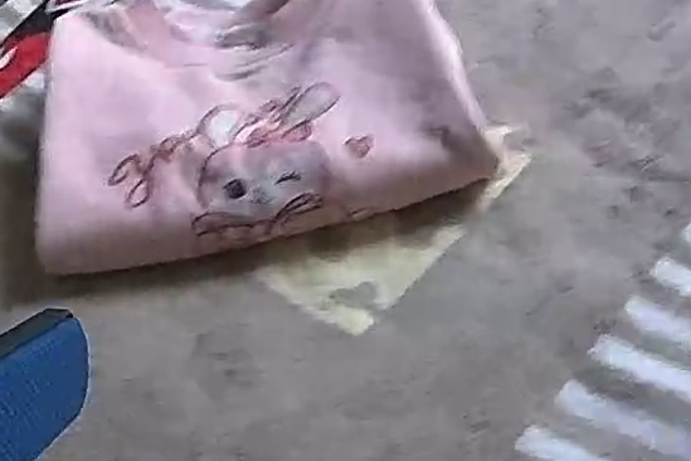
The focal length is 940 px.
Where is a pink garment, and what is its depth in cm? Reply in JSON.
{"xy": [317, 105], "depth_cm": 43.8}
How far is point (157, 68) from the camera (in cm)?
47.3
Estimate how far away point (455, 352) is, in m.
0.35
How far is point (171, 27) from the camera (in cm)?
53.0
